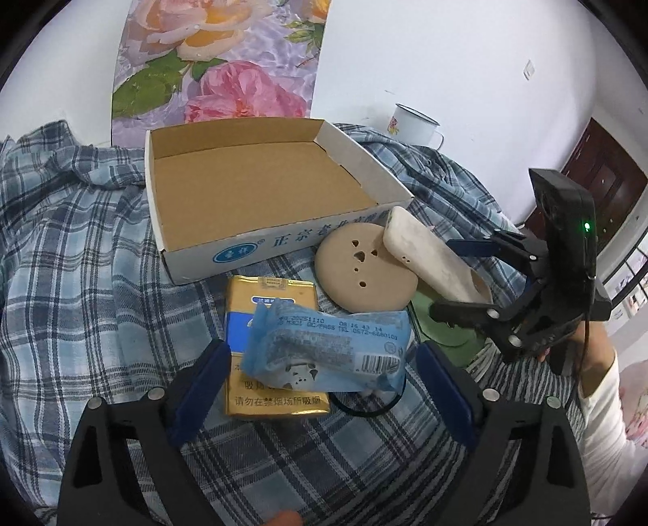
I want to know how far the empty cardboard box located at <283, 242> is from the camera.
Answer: 0.176 m.
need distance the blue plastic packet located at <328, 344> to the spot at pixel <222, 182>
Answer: 0.194 m.
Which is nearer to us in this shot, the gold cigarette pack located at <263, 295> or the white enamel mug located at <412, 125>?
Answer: The gold cigarette pack.
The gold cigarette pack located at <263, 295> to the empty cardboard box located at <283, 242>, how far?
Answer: 0.047 m.
